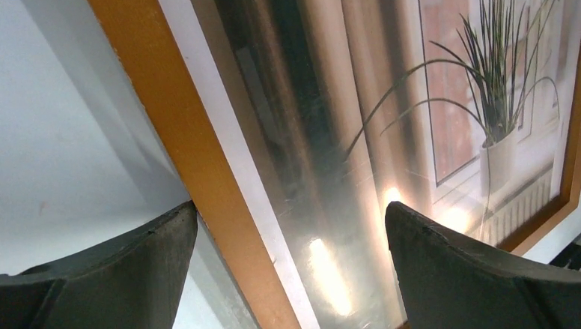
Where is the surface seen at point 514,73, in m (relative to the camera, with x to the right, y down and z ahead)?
(0.160, -0.065, 0.227)

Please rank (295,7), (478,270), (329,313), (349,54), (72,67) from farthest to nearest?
(329,313)
(349,54)
(295,7)
(72,67)
(478,270)

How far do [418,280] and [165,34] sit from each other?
12.7 cm

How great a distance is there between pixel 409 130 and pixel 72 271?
181 mm

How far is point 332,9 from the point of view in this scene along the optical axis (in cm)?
14.9

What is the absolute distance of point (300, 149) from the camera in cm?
16.6

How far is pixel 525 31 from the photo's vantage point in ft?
0.717

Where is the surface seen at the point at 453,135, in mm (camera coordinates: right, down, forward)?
(111, -20, 217)

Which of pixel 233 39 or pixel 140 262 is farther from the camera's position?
pixel 233 39

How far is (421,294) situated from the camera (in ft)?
0.354

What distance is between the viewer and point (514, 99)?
0.237 m

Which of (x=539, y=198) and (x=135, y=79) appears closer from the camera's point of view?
(x=135, y=79)

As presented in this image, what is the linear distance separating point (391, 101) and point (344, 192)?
0.194ft

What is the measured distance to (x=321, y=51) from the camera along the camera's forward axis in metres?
0.154

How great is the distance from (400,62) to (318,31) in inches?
2.21

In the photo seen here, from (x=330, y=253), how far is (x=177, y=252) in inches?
4.05

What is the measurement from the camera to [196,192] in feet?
0.466

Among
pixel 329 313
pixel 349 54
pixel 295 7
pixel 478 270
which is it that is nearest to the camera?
pixel 478 270

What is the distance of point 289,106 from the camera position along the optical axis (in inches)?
6.10

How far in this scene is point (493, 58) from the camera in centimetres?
21.2

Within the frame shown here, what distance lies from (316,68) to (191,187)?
80 mm

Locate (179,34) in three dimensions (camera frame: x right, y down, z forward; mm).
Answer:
(-42, -49, 123)

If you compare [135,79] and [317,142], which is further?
[317,142]
